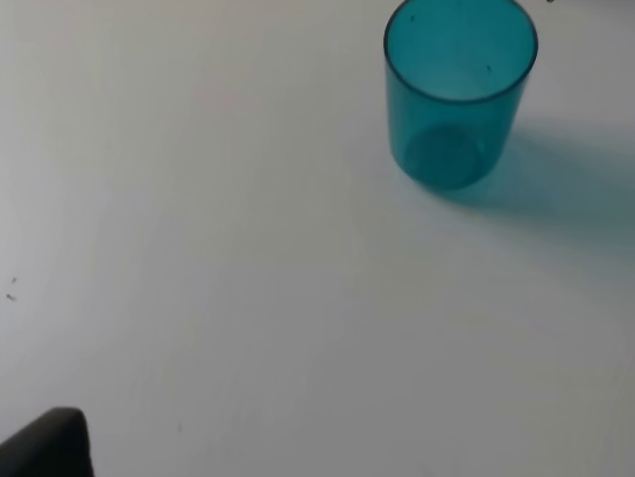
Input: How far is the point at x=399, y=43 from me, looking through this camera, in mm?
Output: 354 mm
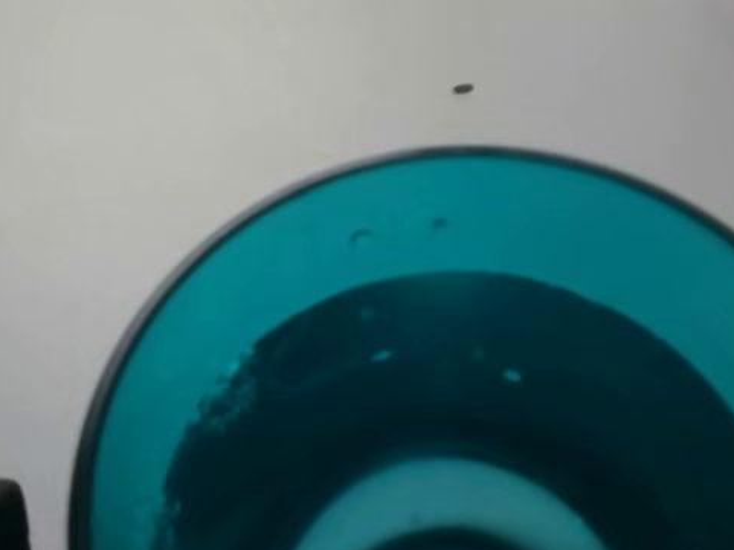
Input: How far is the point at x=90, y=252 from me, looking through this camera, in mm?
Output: 220 mm
